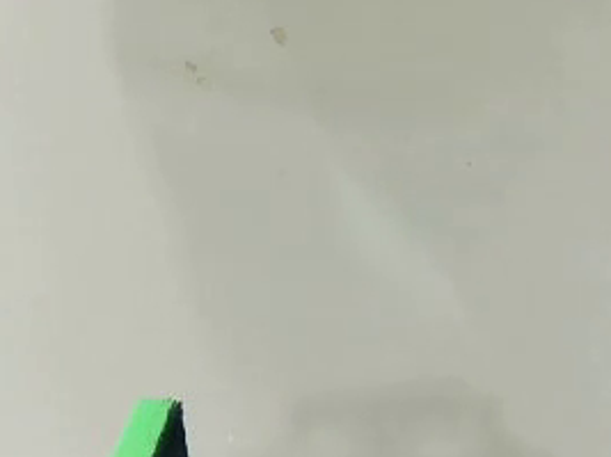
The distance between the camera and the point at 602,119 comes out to 42.4 cm.
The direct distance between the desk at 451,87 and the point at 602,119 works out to 8.6 cm.
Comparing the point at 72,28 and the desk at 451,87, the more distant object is the point at 72,28.
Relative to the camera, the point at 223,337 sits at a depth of 47.0 cm.
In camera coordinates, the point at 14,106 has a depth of 53.2 cm.
